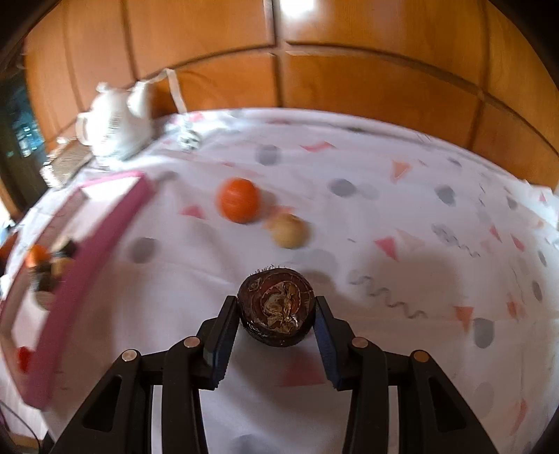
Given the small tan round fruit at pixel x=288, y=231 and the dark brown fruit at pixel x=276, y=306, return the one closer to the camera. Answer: The dark brown fruit.
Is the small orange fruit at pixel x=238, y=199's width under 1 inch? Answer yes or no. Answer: No.
